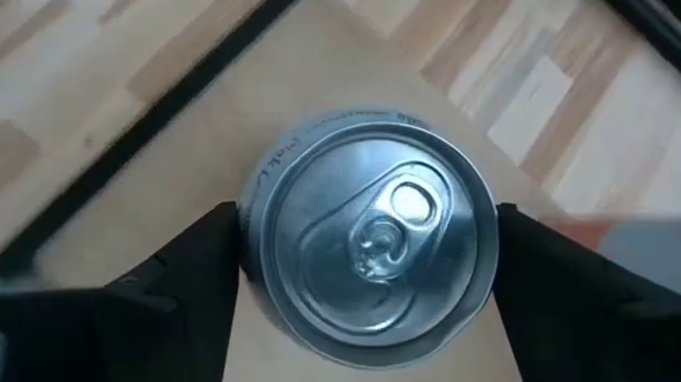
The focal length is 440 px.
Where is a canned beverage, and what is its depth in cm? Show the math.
Location: (368, 209)
Endpoints: (275, 144), (460, 328)
Apparent size = √((460 − 275)² + (328 − 144)²) = 261 px
Actual size ≈ 6.0 cm
Distance from the camera = focal length × actual size / apparent size = 440 × 6.0 / 261 = 10.1 cm
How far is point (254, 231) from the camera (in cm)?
9.7
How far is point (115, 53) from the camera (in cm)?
32.5
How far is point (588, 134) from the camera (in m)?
0.407
